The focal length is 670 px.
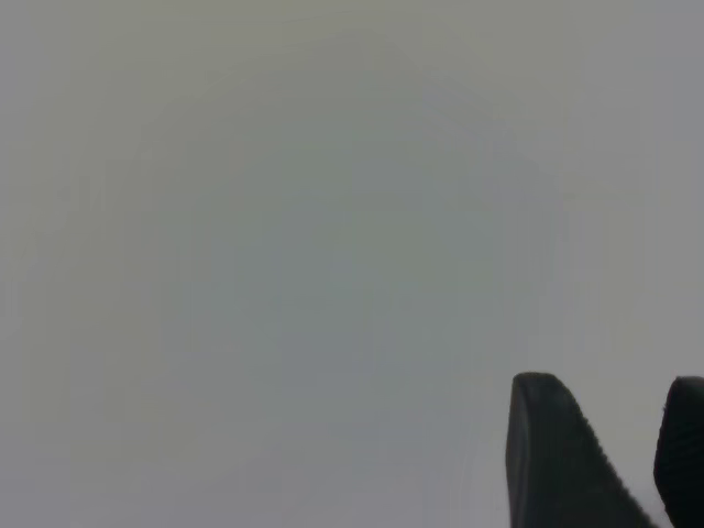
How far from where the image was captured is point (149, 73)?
30.2 cm

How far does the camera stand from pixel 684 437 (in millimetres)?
119

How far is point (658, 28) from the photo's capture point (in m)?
0.334

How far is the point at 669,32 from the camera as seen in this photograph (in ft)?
1.099

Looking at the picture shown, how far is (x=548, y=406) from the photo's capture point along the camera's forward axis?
4.28 inches

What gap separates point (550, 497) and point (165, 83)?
27.1 centimetres

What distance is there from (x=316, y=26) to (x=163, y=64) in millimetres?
71

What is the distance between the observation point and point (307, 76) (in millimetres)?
313

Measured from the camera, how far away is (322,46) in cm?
31.1

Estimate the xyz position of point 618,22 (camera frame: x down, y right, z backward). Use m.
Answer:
(-0.121, 0.126, -0.330)

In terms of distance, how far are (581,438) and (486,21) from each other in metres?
0.265

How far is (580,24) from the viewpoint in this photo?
0.328 metres

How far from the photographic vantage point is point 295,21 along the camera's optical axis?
1.010 feet

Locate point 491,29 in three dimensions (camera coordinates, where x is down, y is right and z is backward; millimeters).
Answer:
(-115, 63, -322)

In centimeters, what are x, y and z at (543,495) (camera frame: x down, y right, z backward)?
(2.7, 2.3, -8.3)
